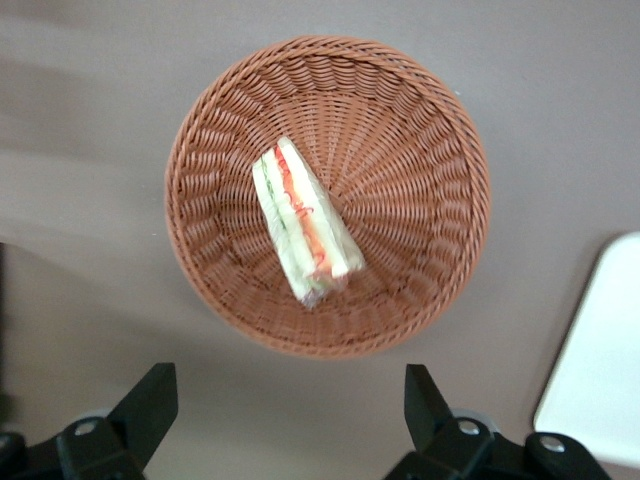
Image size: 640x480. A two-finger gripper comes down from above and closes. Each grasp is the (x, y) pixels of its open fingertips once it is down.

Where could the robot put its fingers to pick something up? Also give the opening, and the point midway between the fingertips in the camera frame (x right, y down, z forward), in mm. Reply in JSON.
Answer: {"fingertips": [[272, 266], [345, 214]], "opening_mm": 74, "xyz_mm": [-12, -4, 317]}

